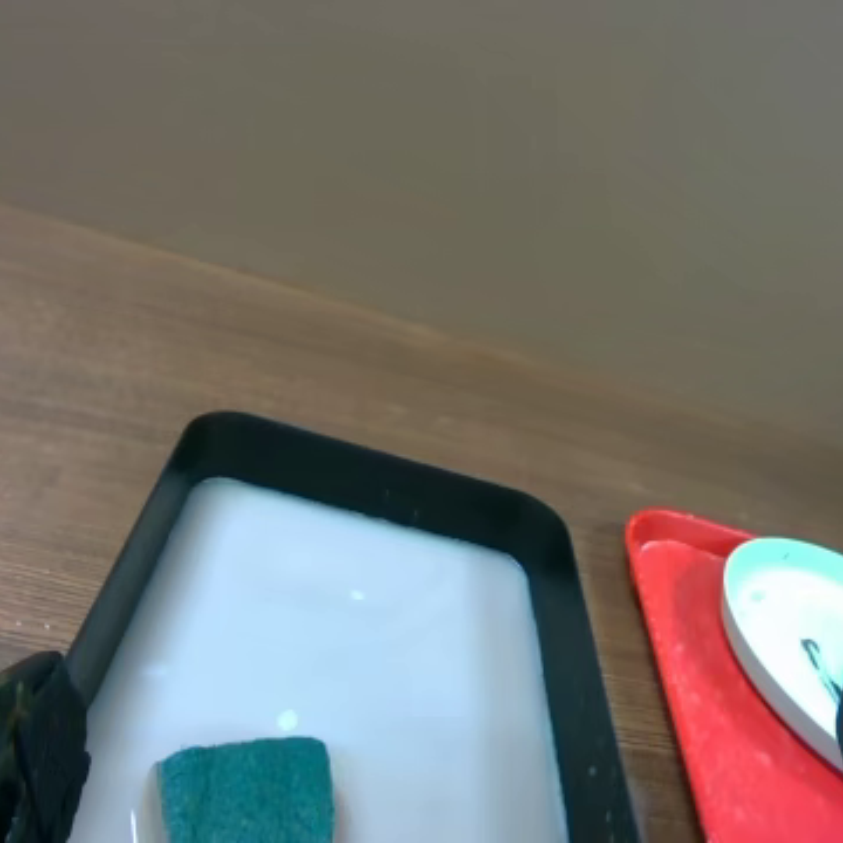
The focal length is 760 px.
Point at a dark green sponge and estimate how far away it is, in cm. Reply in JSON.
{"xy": [244, 792], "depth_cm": 21.2}
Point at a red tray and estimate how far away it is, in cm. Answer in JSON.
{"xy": [771, 792], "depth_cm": 32.5}
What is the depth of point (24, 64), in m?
0.495
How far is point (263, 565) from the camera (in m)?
0.332
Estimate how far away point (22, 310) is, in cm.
44.0
